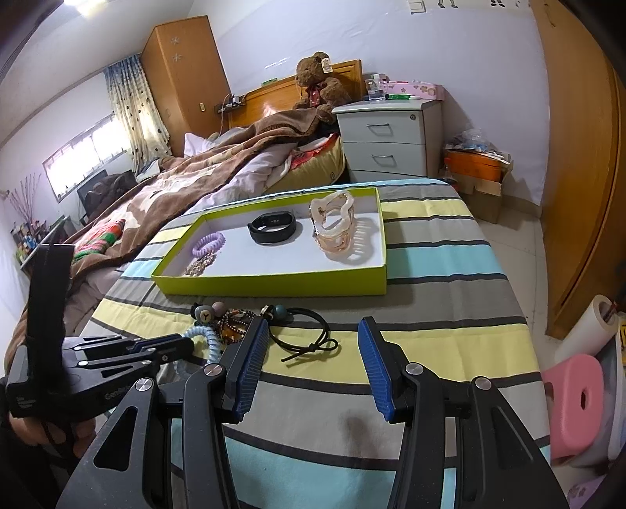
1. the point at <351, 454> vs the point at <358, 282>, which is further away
the point at <358, 282>
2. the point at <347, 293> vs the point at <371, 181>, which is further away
the point at <371, 181>
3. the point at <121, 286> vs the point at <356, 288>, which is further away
the point at <121, 286>
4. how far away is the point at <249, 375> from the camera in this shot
approx. 3.1 in
